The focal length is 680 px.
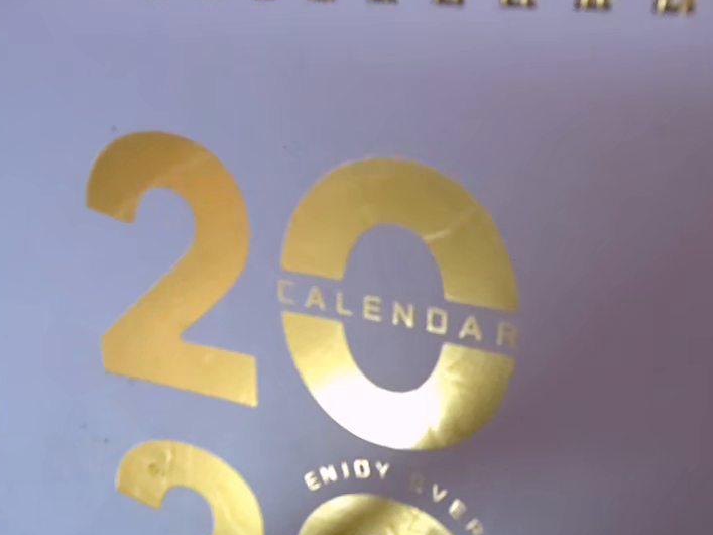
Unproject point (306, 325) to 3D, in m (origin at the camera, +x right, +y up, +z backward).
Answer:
(-0.006, -0.008, -0.100)

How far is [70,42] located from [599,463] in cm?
9.0

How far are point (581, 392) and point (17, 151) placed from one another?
0.09 m

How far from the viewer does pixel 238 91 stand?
97mm

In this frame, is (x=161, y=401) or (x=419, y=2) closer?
(x=419, y=2)

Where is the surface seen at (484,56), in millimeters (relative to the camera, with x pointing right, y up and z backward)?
(15, 22, -79)

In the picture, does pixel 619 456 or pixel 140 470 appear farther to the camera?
pixel 140 470

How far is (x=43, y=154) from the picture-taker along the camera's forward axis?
0.11 m

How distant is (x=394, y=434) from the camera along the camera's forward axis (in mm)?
96

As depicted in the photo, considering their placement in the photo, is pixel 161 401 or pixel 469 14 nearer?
pixel 469 14

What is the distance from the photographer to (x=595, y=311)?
3.07 inches

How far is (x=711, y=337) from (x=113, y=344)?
3.58 inches

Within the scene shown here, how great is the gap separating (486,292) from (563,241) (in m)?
0.01

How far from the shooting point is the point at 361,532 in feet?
0.34

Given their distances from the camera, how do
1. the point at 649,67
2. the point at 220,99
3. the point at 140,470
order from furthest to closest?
the point at 140,470 → the point at 220,99 → the point at 649,67

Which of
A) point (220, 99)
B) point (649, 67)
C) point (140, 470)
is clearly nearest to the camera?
point (649, 67)

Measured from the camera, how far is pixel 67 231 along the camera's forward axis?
4.57 inches

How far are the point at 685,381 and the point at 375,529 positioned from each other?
0.168 ft

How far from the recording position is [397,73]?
8.5cm

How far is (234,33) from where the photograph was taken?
3.74 inches

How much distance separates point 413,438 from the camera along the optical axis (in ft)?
0.31

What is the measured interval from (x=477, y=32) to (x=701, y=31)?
2.5 centimetres

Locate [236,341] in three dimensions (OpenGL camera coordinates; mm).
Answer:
(-17, -11, -107)
